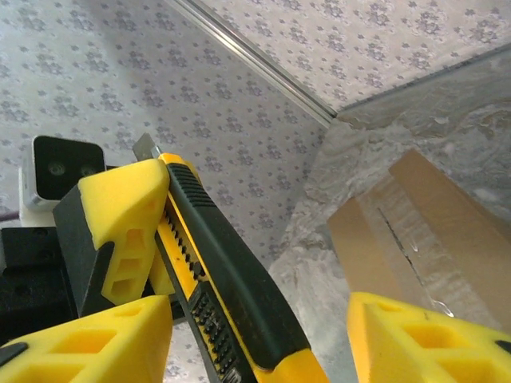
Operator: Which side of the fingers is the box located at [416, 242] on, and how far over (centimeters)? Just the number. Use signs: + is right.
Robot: 13.8
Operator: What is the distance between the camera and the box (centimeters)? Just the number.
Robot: 26.9
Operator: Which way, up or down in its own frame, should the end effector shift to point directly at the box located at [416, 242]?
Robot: down
